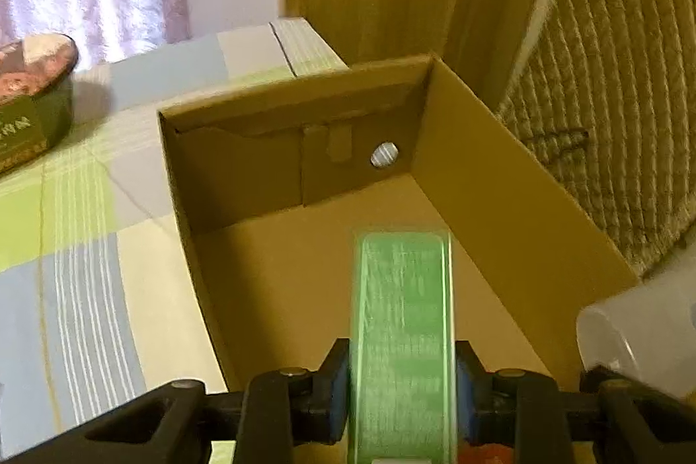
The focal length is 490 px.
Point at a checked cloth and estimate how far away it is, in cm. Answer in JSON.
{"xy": [53, 232], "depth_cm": 36.0}
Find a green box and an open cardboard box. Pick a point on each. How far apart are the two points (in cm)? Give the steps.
Green box: at (403, 339), depth ≈ 12.7 cm
Open cardboard box: at (522, 180), depth ≈ 32.3 cm
Difference across the image ≈ 10.1 cm
Depth difference = 32.3 - 12.7 = 19.6 cm
Total distance = sqrt(difference across the image^2 + depth difference^2) = sqrt(10.1^2 + 19.6^2) = 22.0 cm
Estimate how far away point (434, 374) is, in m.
0.124
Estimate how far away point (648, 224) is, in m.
0.709
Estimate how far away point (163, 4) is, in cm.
124.2
